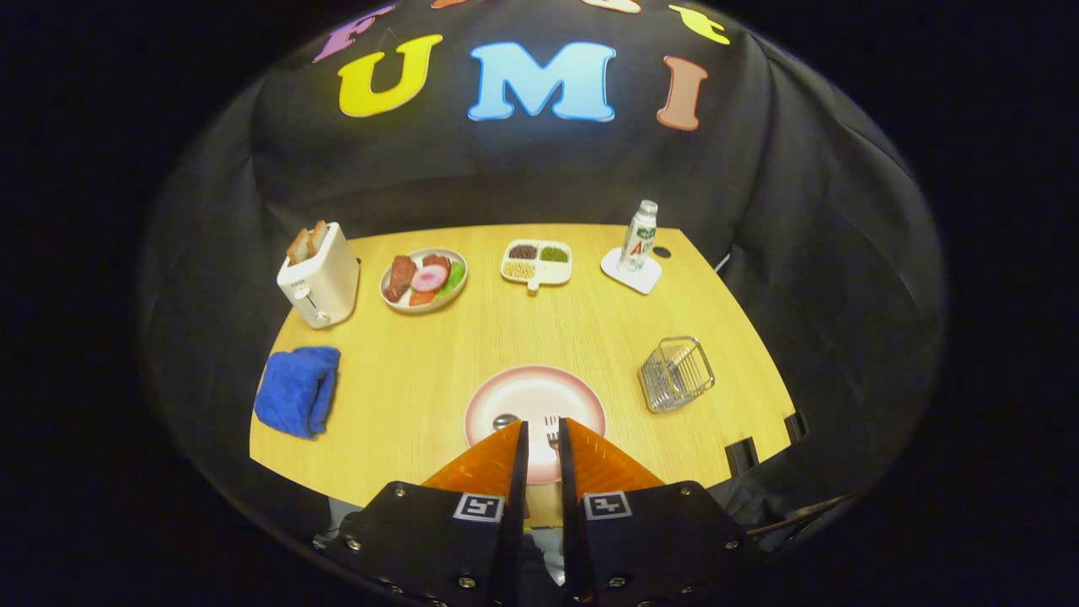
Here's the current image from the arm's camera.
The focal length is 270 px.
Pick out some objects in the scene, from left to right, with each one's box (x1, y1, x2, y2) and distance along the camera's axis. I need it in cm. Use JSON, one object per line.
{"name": "round food plate", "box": [464, 365, 606, 485], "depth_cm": 38.8}
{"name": "white divided tray", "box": [500, 239, 572, 292], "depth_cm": 58.4}
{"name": "white bottle", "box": [618, 200, 658, 272], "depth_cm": 53.4}
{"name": "metal wire basket", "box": [638, 336, 716, 413], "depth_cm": 42.3}

